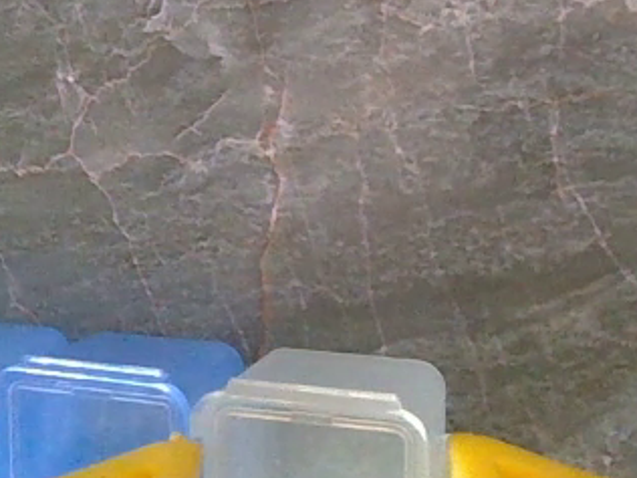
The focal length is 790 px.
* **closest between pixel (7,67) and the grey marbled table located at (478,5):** the grey marbled table located at (478,5)
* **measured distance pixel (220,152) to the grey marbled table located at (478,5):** 4.1 cm
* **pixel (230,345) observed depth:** 11.8 cm
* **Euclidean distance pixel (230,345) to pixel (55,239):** 3.3 cm
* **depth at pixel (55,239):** 12.3 cm
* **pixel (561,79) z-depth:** 9.9 cm
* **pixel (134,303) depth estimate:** 12.1 cm
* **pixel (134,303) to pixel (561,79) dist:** 7.0 cm
